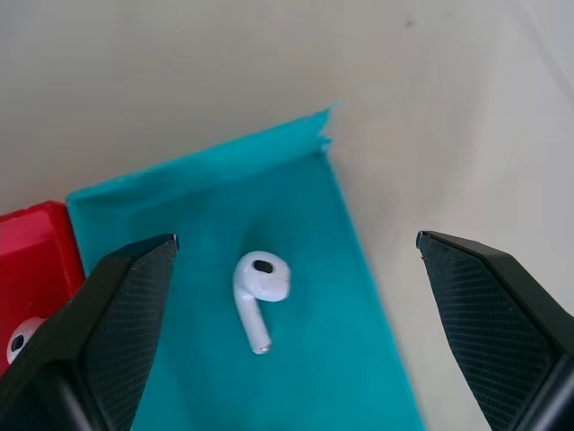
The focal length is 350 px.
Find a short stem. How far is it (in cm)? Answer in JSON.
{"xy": [252, 324], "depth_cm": 15.4}
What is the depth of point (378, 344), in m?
0.155
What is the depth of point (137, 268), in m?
0.074
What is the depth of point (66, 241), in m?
0.145
